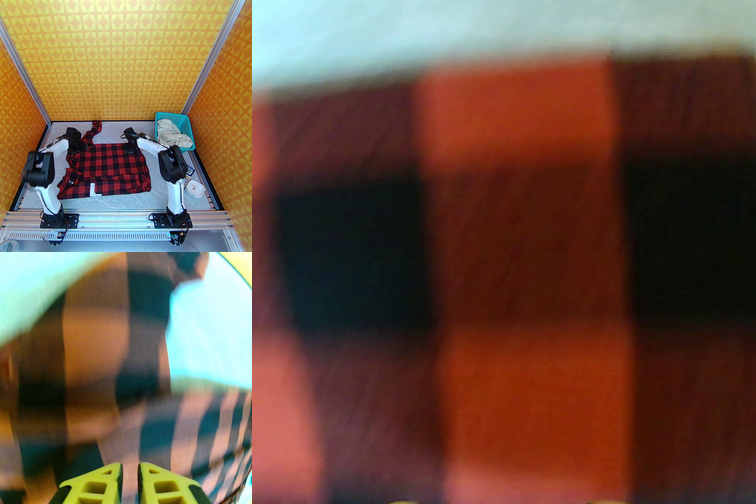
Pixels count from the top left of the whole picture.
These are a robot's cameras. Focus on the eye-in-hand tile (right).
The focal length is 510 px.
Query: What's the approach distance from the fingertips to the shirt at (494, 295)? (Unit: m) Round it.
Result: That'd be 0.03 m.
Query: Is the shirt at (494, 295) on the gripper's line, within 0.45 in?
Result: no
